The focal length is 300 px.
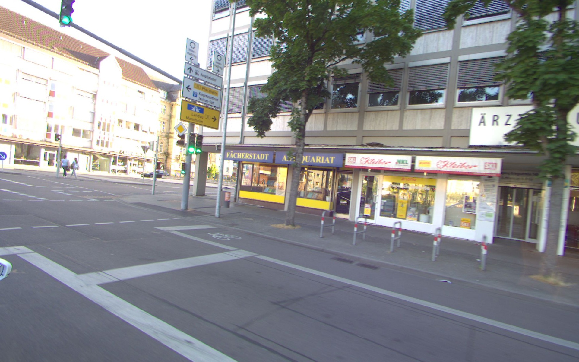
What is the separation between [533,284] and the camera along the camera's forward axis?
6.34 m

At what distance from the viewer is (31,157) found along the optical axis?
47537mm

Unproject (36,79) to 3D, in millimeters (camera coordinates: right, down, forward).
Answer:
(-36153, -14990, 42398)

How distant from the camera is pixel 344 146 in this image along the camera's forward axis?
12.1 m

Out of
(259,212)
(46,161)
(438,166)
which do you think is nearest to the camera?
(438,166)

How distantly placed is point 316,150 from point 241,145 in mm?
4114

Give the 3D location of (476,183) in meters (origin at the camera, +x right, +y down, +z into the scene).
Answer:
(7.27, -0.22, 11.68)

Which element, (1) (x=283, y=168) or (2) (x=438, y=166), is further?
(1) (x=283, y=168)

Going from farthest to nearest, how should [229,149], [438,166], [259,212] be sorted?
[229,149] → [259,212] → [438,166]

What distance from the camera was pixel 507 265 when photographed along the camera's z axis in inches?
314

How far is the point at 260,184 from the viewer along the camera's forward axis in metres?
18.6

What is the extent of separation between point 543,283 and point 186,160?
68773 millimetres

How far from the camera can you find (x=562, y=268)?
8221 millimetres

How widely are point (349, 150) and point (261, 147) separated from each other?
14.8ft

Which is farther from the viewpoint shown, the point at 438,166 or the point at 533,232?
the point at 533,232

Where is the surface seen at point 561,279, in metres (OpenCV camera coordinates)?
(6.18, 1.98, 6.78)

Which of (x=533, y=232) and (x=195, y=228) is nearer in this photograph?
(x=195, y=228)

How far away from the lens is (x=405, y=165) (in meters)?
11.1

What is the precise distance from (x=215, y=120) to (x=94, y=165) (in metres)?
52.1

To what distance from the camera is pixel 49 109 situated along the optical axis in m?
48.8

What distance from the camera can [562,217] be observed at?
668cm

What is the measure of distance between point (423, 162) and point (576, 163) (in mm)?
4515

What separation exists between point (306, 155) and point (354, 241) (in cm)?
531
